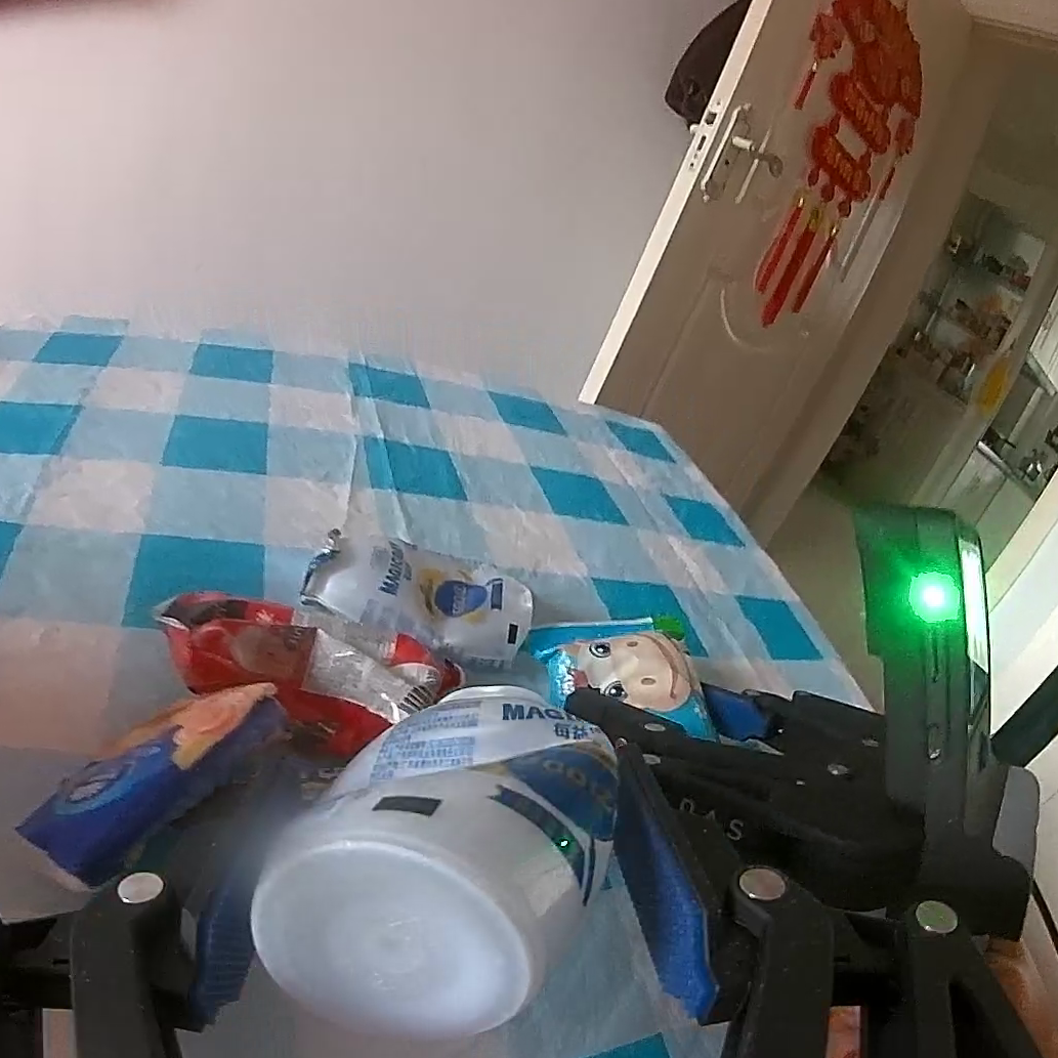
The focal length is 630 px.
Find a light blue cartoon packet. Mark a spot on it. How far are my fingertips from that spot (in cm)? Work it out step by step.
Where the fingertips would meet: at (450, 767), depth: about 13.1 cm
Light blue cartoon packet: at (634, 662), depth: about 24.1 cm
Forward = object depth - fingertip depth = 24.1 - 13.1 = 11.0 cm
Right of the fingertips: about 7.3 cm
Down from the fingertips: about -1.2 cm
Distance = sqrt(forward^2 + right^2 + down^2) = sqrt(11.0^2 + 7.3^2 + (-1.2)^2) = 13.3 cm
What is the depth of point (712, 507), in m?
0.469
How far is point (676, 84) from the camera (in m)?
0.940
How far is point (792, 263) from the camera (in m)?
1.073
